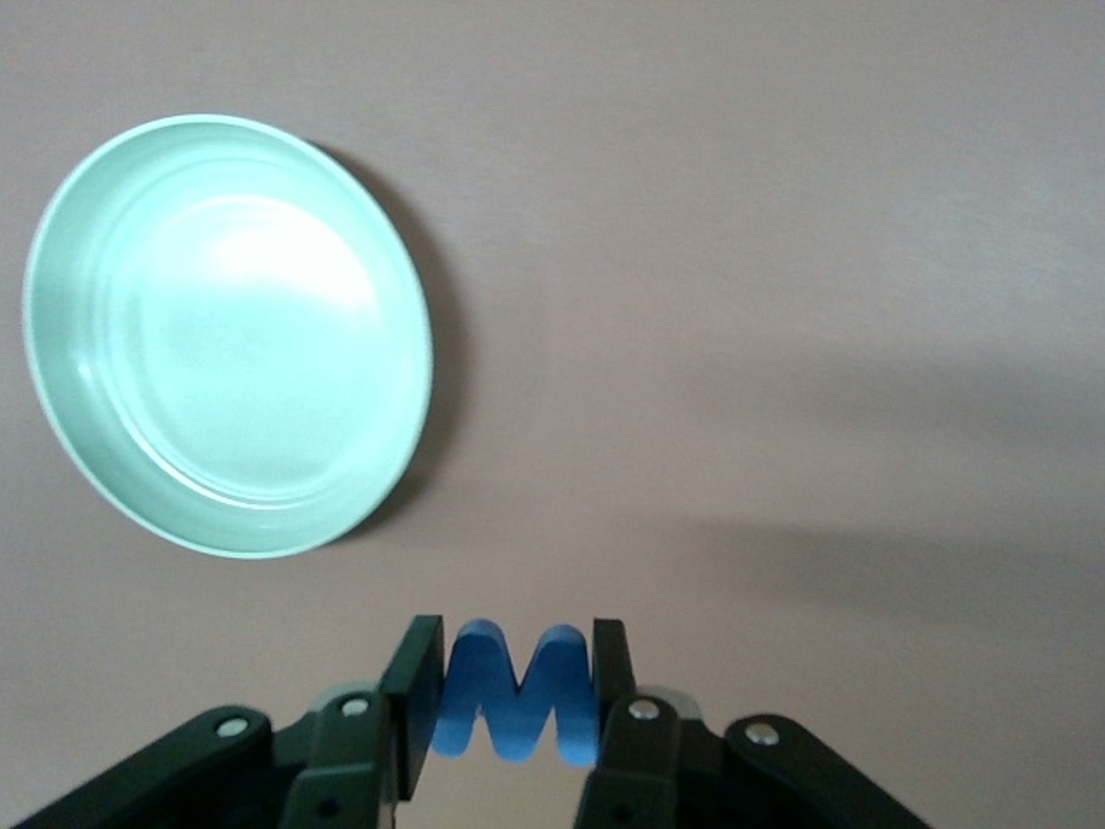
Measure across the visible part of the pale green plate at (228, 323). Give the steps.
Real span ≈ 19.6 cm
Opposite edges: (227, 118), (227, 555)
Span in pixels = 555 − 118 = 437 px
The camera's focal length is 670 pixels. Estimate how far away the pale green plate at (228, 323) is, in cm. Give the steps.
Depth = focal length × real span / span in pixels = 670 × 19.6 / 437 = 30.1 cm
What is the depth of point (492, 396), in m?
0.310
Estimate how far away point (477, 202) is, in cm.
29.4
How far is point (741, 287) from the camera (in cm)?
28.4
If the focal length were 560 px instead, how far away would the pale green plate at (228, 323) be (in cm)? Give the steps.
Depth = focal length × real span / span in pixels = 560 × 19.6 / 437 = 25.1 cm
